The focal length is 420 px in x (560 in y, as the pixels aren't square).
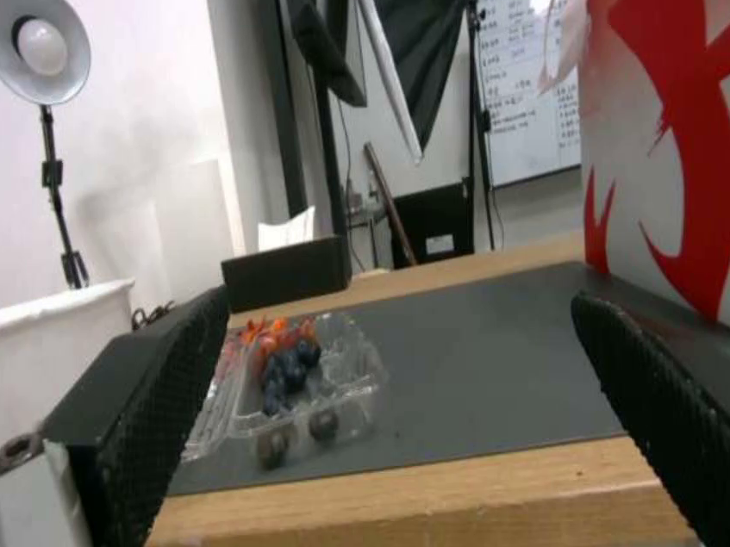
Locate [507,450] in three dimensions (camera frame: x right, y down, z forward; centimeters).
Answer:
(6.7, 6.2, 19.5)

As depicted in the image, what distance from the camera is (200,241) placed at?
0.874m

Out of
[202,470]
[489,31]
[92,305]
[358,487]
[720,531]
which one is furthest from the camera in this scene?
[489,31]

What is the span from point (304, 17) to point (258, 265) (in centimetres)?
47.0

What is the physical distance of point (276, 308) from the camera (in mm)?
746

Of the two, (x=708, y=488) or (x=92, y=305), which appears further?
(x=92, y=305)

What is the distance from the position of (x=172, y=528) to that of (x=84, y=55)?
651 millimetres

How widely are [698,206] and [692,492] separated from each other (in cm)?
29.5

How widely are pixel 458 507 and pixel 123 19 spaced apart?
1.024 meters

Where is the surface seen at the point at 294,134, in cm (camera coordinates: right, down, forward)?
(-17.1, -25.2, 101.5)

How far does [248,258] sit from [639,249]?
585 millimetres

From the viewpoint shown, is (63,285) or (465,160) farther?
(465,160)

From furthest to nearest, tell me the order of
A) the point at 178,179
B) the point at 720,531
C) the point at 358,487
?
the point at 178,179
the point at 358,487
the point at 720,531

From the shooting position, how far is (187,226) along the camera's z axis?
0.873m

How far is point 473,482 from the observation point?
0.179m

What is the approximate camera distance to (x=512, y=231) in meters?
2.691

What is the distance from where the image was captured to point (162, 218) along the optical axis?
2.883ft

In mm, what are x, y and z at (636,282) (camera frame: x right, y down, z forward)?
(266, 6, 406)

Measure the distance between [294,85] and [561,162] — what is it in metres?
1.875

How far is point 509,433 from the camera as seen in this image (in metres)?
0.209

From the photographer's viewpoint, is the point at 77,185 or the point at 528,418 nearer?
the point at 528,418

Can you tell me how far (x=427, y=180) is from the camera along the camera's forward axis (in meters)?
2.714

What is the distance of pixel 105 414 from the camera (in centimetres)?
6.9
